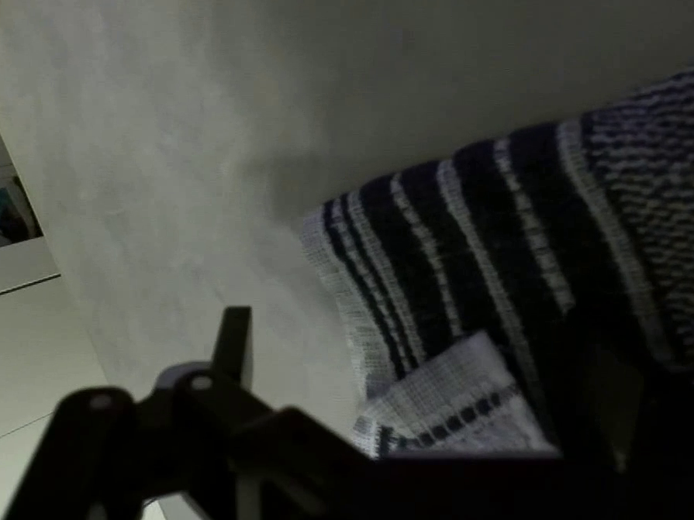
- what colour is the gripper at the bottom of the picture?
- the gripper is black.
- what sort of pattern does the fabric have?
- it has light stripes running across a dark background, with a speckled weave off to the right.
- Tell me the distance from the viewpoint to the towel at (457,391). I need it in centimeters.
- The camera is 19.9 cm from the towel at (457,391).
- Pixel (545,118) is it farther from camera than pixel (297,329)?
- Nope
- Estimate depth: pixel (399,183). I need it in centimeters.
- I'd say 19.6 cm.
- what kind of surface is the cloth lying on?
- a plain, smooth grey surface
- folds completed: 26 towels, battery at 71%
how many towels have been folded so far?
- 26 towels have been folded so far.
